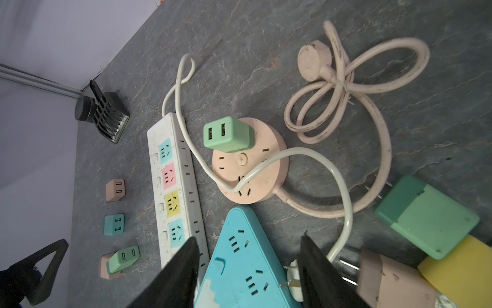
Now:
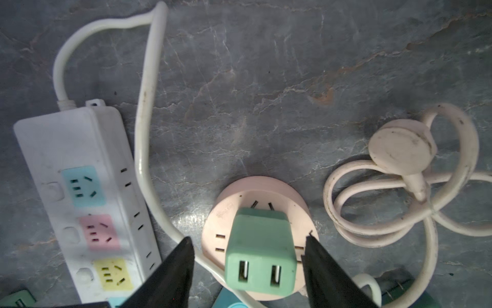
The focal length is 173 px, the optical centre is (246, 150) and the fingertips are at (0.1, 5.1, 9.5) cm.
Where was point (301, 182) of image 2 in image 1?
[273, 119]
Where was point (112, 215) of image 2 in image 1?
[174, 162]
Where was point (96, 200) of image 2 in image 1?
[169, 156]
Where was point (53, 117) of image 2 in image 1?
[159, 122]
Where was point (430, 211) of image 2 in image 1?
[339, 83]
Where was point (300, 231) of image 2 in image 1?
[264, 137]
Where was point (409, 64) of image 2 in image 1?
[316, 22]
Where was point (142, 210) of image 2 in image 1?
[189, 164]
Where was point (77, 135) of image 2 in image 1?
[165, 125]
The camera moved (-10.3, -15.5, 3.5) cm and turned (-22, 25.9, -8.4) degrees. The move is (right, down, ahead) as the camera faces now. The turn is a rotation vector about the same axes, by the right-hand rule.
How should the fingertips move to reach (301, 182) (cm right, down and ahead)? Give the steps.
Match in image 1: (273, 119)
Lens distortion: small
Without the rotation = (273, 119) rotated by (22, -25.9, 8.4) degrees = (201, 37)
Parallax in y = 37 - 182 = -145 px
Pixels from centre = 37 - 150 = -113 px
Depth = (focal length * move down - pixels from centre * move ahead) / parallax = (173 * (-15.5) - (-113) * 3.5) / (-145) = (-2681.5 - (-395.5)) / (-145) = -2286 / (-145) = 15.8 cm
Right of the camera: about 5.1 cm
Down from the camera: about 2.6 cm
From the fingertips = (right, down, depth) - fingertips = (5.1, 2.6, 15.8) - (0.1, 5.1, 9.5) = (5.0, -2.5, 6.3) cm
Between the fingers? no
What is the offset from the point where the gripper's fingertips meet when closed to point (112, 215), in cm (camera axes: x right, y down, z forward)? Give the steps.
Match in image 1: (174, 162)
Lens distortion: small
Without the rotation = (174, 162) rotated by (22, -25.9, 8.4) degrees = (42, 59)
Parallax in y = 59 - 215 = -156 px
Pixels from centre = 59 - 150 = -91 px
Depth = (focal length * move down - pixels from centre * move ahead) / parallax = (173 * (-15.5) - (-91) * 3.5) / (-156) = (-2681.5 - (-318.5)) / (-156) = -2363 / (-156) = 15.1 cm
Right of the camera: about -11.7 cm
Down from the camera: about 5.3 cm
From the fingertips = (right, down, depth) - fingertips = (-11.7, 5.3, 15.1) - (0.1, 5.1, 9.5) = (-11.8, 0.2, 5.6) cm
Between the fingers? no
